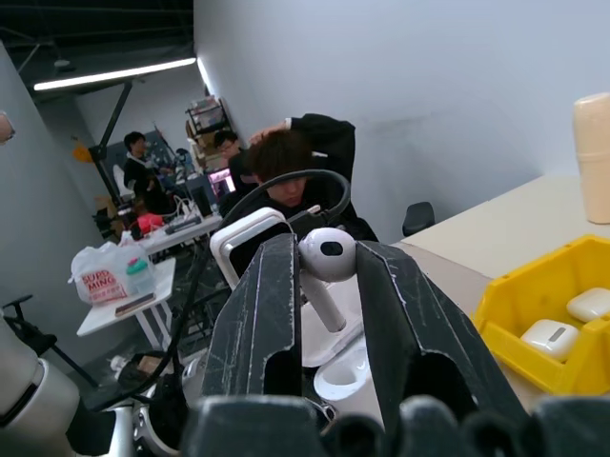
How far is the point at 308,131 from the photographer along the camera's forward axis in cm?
108.4

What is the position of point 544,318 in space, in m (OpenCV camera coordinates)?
(0.254, 0.093, 0.389)

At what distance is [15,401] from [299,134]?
0.923 metres

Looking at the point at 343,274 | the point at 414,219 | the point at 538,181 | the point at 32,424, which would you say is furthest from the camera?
the point at 414,219

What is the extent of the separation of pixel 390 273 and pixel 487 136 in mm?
995

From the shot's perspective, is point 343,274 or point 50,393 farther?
point 50,393

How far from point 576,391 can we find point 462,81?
847 mm

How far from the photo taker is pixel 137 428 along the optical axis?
29.9 centimetres

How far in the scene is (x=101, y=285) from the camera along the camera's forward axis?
1552 mm

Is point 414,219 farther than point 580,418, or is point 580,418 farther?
point 414,219

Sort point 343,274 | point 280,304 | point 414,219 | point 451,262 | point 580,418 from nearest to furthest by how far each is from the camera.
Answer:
point 580,418, point 280,304, point 343,274, point 451,262, point 414,219

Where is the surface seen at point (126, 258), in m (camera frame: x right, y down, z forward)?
(-0.721, 0.121, 1.558)

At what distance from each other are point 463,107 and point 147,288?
1.365m

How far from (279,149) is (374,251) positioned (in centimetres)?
96.9

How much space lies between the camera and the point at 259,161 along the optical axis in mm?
1050

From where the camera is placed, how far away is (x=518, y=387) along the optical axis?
332 millimetres

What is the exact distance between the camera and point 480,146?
37.87 inches

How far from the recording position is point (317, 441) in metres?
0.045

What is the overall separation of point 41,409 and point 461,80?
103.2 cm

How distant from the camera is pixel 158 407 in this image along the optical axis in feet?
1.007

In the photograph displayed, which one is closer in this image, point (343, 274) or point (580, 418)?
point (580, 418)

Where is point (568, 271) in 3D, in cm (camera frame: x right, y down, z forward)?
(28.2, 4.5, 39.3)

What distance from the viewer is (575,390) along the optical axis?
11.12 inches
